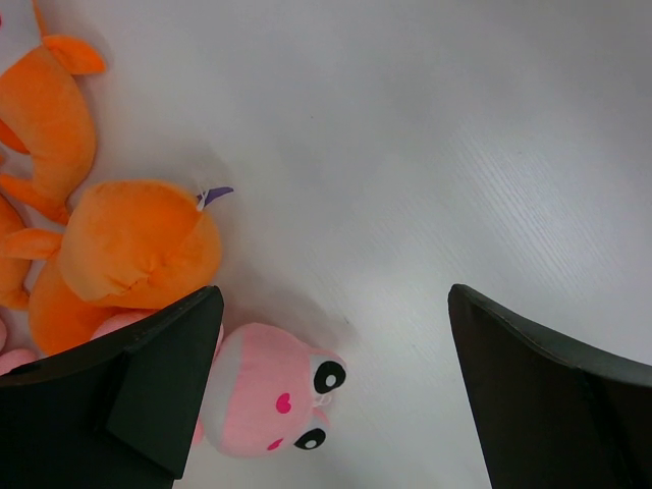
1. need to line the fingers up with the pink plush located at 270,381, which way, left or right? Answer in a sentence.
To center on the pink plush located at 270,381, the arm must translate left.
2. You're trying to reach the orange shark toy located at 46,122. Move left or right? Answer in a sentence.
Relative to the end effector, the orange shark toy located at 46,122 falls on the left.
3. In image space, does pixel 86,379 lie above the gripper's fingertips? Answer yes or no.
No.
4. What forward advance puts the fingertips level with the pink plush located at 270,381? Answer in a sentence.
The remaining forward travel before the fingers are even with the pink plush located at 270,381 is 3.4 cm.
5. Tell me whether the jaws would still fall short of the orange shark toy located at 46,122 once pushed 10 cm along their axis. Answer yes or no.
Yes
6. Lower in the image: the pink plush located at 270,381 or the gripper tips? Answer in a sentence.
The pink plush located at 270,381 is lower in the image.
